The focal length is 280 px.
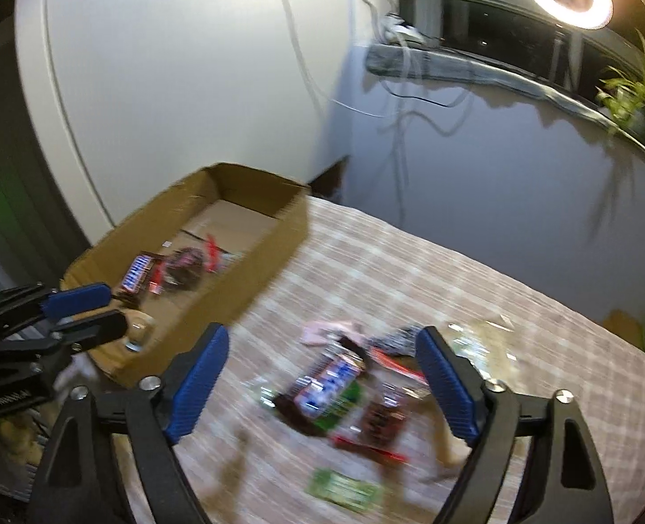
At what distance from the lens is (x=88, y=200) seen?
232 millimetres

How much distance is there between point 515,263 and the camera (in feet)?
2.02

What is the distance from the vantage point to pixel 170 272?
251 millimetres

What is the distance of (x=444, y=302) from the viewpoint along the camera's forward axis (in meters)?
0.25

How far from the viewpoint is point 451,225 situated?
68.6 cm

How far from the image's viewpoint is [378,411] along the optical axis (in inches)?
5.92

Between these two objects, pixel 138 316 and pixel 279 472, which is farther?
pixel 138 316

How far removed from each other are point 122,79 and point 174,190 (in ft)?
0.55

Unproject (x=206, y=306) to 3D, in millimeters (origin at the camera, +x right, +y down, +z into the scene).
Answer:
(-88, 34, 193)

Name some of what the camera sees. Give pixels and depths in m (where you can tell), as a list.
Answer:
- pudding cup (140, 328): 0.214 m
- dark snack pack (380, 421): 0.147 m
- green packet (347, 495)
- checked tablecloth (429, 276): 0.269 m

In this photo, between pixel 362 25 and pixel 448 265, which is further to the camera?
pixel 362 25

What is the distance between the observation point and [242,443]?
16.3 centimetres

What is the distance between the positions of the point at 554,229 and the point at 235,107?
0.74 meters

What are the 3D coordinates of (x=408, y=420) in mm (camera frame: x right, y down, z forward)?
(65, 120, 175)

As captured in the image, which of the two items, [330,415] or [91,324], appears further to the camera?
[330,415]

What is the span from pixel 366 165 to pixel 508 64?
91.6 centimetres

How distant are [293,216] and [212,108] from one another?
0.800ft

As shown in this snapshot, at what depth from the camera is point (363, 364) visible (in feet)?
0.66
